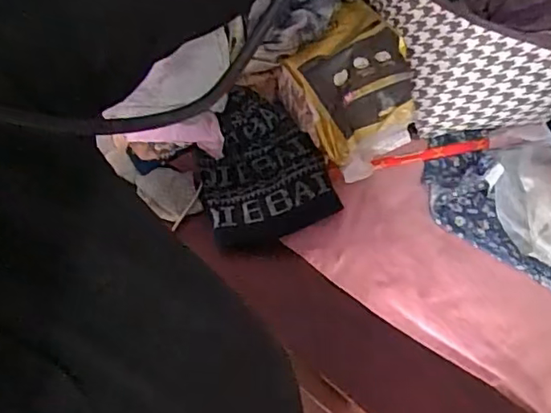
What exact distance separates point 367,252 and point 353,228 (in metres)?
0.036

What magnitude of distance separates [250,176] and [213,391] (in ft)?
1.834

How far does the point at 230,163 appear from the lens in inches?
30.41

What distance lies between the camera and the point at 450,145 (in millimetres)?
795

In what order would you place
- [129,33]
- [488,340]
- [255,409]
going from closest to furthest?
[255,409] < [129,33] < [488,340]

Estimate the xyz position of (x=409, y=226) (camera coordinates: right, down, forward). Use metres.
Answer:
(0.172, 0.026, 0.728)

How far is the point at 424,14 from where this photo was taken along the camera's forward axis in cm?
70.5

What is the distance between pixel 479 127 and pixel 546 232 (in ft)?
0.532

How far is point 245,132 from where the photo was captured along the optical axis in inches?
28.99

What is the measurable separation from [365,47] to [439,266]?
0.291 meters

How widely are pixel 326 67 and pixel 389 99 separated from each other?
9.2 centimetres

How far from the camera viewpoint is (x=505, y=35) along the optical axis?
0.669 metres

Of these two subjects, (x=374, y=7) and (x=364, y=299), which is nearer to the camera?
(x=364, y=299)

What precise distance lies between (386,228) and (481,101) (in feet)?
0.670

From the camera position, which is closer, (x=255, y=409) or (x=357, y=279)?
(x=255, y=409)

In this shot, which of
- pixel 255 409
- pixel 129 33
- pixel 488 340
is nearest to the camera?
pixel 255 409

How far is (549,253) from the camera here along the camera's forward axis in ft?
2.308

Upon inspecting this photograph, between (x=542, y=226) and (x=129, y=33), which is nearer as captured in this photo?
(x=129, y=33)

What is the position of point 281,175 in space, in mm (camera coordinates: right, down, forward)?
(8, -40, 740)

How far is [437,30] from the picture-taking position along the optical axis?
704 millimetres

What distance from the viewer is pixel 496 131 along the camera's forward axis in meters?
0.783

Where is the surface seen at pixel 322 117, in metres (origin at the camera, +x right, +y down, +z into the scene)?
(0.058, -0.109, 0.697)

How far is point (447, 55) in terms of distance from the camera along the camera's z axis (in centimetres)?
70.9
